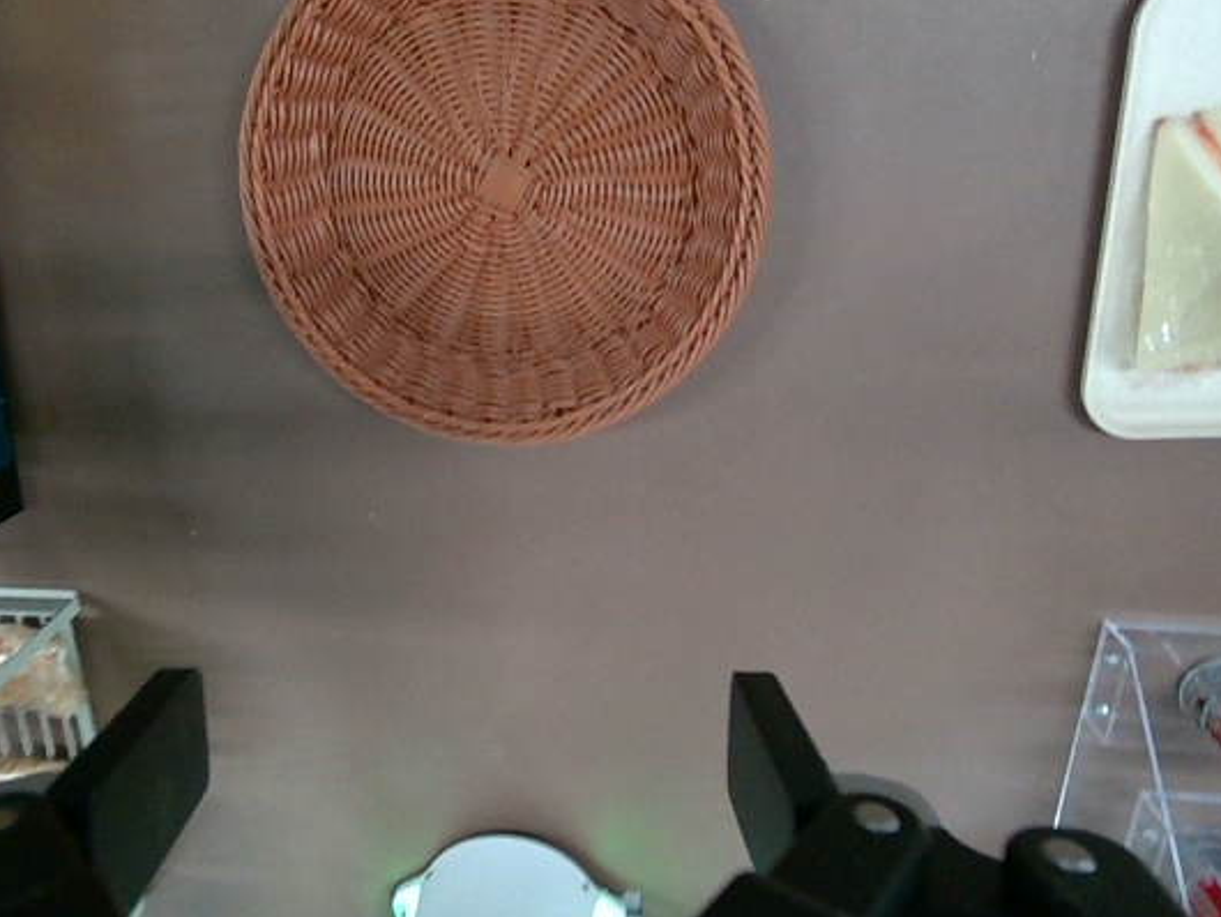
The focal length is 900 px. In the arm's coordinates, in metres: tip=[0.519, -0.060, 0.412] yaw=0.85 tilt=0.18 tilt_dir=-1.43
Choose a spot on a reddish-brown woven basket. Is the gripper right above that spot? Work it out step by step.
Reddish-brown woven basket: pixel (505, 146)
Going straight down, the gripper lands at: (593, 291)
Error right in the picture: about -0.052 m
Error up in the picture: about 0.085 m
Picture right, in the arm's axes = (cos(yaw), sin(yaw)) = (cos(0.85), sin(0.85)) = (0.660, 0.751)
Picture up, in the arm's axes = (-sin(yaw), cos(yaw)) = (-0.751, 0.660)
Move = error right * picture right + error up * picture up = -0.052 * (0.660, 0.751) + 0.085 * (-0.751, 0.660) = (-0.098, 0.017) m
Goal = tip + move = (0.519, -0.060) + (-0.098, 0.017) = (0.421, -0.043) m
Length of the move = sqrt((-0.098)^2 + 0.017^2) = 0.099 m
Lined up (within 0.02 m)? 0.099 >= 0.02, so no
